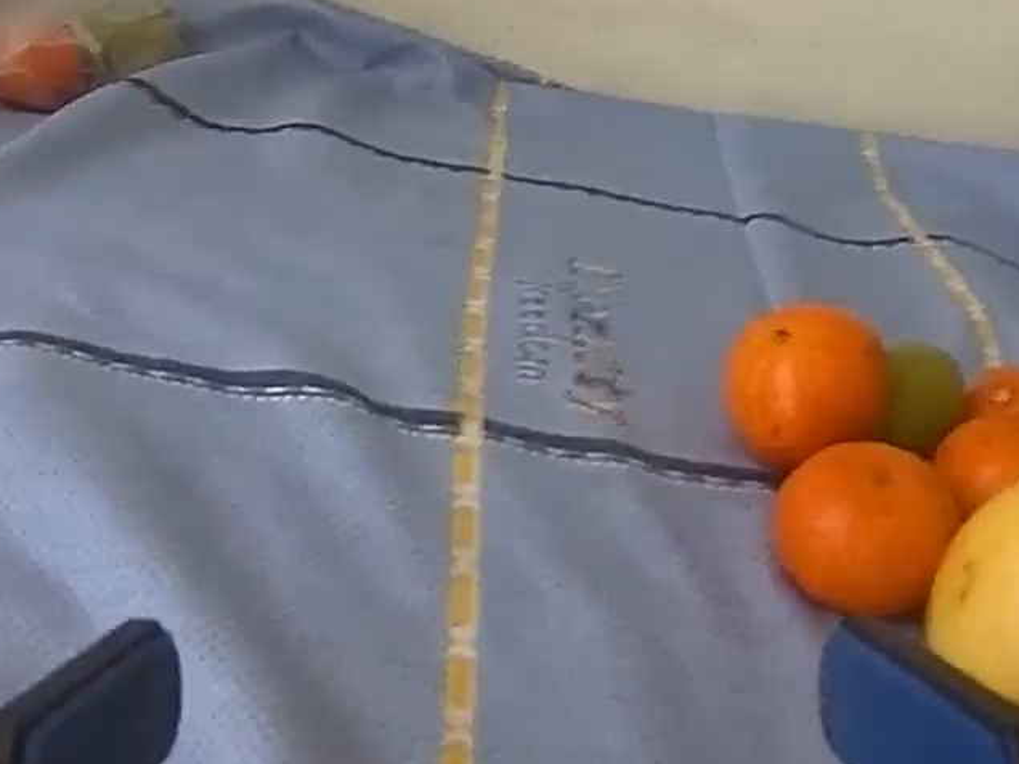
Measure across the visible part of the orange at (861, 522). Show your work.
Physical span: about 3.5 cm
Endpoints: (823, 604), (897, 449)
Span in the image = sqrt((897 - 823)^2 + (604 - 449)^2) = 172 px
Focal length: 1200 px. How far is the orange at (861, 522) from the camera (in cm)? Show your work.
Distance = focal length * physical span / span in the image = 1200 * 3.5 / 172 = 24.4 cm
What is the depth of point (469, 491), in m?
0.248
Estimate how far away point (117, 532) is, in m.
0.211
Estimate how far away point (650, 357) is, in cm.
31.2
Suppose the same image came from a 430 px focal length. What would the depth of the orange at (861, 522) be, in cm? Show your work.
Distance = focal length * physical span / span in the image = 430 * 3.5 / 172 = 8.8 cm
